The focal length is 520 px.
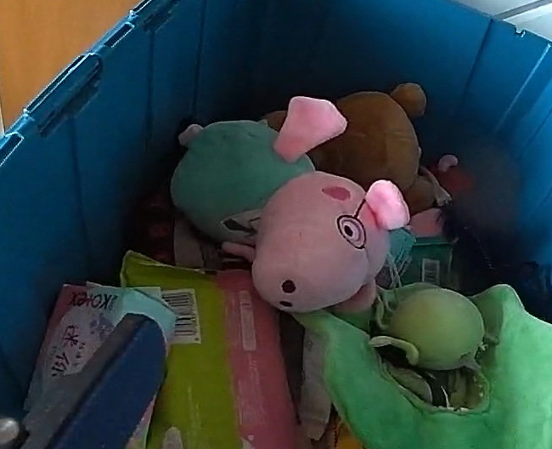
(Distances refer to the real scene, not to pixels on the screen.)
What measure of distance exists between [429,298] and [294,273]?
115mm

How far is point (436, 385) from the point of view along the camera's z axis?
1.004 feet

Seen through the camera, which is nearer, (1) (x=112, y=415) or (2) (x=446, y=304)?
(1) (x=112, y=415)

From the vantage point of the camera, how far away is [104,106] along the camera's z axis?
28.7cm

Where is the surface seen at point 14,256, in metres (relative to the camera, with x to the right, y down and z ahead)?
(-0.127, 0.018, 0.230)

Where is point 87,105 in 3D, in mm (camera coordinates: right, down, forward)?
(-104, -61, 266)

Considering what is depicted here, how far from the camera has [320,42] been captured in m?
0.533

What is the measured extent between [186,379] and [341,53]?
39.4cm

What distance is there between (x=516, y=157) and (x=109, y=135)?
43.5cm

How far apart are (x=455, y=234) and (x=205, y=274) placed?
26.4 cm

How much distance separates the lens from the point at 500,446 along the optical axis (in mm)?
283

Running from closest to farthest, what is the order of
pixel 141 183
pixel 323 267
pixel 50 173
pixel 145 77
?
pixel 50 173 < pixel 323 267 < pixel 145 77 < pixel 141 183

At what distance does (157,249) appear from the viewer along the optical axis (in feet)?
1.191

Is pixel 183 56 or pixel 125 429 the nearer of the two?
pixel 125 429

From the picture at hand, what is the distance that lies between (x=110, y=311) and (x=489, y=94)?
463 millimetres

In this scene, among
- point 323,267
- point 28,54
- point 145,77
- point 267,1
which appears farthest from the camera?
point 28,54

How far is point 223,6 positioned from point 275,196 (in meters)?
0.211

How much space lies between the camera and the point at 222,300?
1.024ft

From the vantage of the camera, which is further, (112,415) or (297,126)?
(297,126)

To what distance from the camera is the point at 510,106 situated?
537 mm

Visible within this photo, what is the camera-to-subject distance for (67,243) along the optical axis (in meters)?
0.285

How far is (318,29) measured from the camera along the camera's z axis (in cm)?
52.4

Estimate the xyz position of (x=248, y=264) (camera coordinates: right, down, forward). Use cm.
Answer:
(-1.9, 2.7, 35.9)
